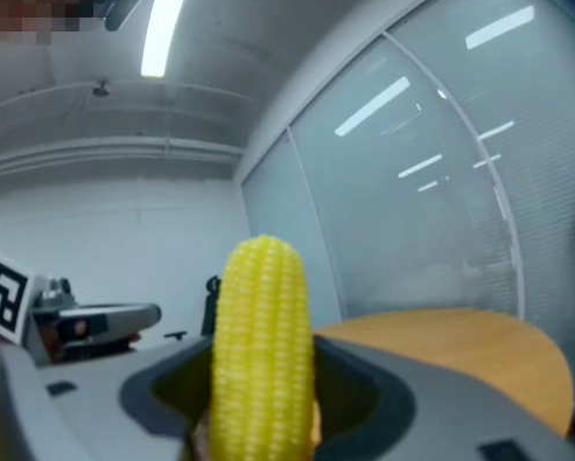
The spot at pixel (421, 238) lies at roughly 0.84 m from the camera.
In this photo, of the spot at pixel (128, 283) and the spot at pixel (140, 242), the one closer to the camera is the spot at pixel (128, 283).
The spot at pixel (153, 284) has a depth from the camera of 1.57 m.
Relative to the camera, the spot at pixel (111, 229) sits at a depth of 1.47 m.
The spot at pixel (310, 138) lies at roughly 1.41 m from the camera.
